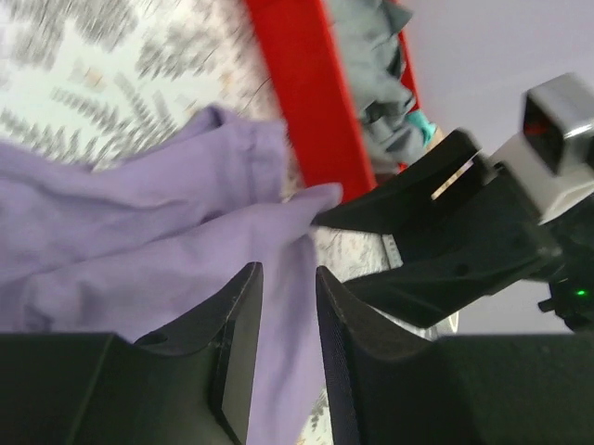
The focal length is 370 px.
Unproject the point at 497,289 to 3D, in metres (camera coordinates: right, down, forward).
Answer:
(0.124, 0.038, 0.214)

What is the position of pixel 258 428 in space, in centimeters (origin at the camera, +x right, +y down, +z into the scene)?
(-2.2, 14.2, 25.2)

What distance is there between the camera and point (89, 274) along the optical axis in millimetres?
157

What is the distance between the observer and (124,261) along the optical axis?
0.169 m

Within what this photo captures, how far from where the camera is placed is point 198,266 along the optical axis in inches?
7.54

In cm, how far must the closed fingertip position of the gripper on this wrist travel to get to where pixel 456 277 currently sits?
11.7

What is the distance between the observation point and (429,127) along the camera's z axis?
60.9 centimetres

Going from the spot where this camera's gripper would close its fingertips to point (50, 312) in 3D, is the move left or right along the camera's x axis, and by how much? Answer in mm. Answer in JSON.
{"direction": "left", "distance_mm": 97}

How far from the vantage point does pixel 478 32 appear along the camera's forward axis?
24.97 inches

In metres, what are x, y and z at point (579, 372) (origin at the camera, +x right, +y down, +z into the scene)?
(0.025, 0.012, 0.030)

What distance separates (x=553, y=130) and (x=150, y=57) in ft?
0.806

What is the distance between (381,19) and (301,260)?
454 millimetres

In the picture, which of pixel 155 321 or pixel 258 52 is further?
pixel 258 52

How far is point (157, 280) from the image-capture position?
0.582ft

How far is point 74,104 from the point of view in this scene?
192 mm

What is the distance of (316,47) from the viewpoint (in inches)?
12.85

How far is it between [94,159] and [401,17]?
554 mm

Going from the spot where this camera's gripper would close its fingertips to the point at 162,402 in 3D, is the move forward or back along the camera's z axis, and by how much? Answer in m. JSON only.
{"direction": "back", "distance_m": 0.103}

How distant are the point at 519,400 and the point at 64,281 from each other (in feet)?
0.548

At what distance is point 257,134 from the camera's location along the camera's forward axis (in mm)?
297

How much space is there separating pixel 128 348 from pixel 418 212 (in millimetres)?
269

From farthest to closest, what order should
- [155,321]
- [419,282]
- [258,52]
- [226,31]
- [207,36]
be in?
1. [258,52]
2. [226,31]
3. [207,36]
4. [419,282]
5. [155,321]

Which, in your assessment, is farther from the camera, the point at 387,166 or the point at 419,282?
the point at 387,166

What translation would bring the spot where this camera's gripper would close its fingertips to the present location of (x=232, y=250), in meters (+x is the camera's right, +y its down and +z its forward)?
(-0.032, -0.004, 0.061)

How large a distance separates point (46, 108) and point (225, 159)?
12.1 centimetres

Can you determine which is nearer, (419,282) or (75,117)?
(75,117)

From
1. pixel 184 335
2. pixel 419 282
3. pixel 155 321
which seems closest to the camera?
pixel 184 335
